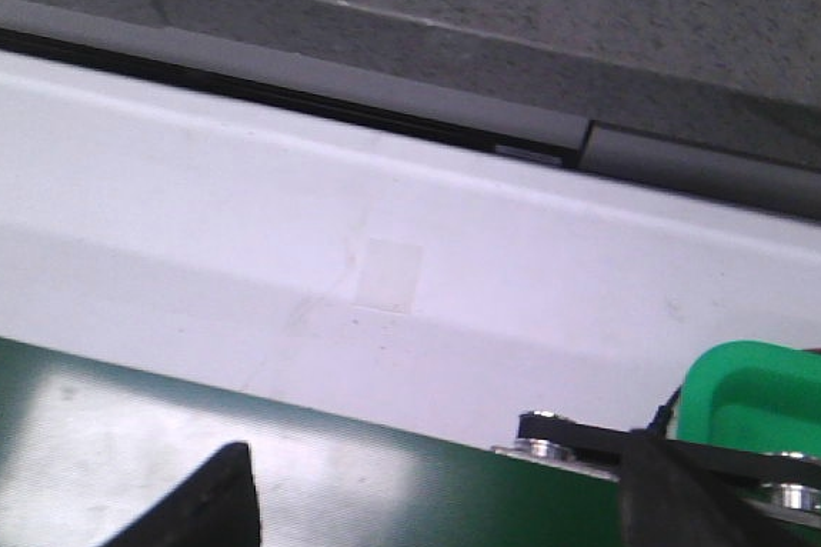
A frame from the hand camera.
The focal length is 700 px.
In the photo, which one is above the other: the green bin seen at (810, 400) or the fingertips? the green bin seen at (810, 400)
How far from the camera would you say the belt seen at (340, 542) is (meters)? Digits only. 0.250
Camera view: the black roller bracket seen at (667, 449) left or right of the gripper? right
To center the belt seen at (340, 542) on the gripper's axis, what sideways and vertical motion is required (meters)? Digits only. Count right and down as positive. [-0.037, 0.098]
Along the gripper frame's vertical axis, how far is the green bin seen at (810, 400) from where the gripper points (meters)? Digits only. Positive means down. 0.090
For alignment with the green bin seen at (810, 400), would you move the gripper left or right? right
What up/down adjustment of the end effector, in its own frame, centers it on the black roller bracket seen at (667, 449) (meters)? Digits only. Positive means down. -0.014
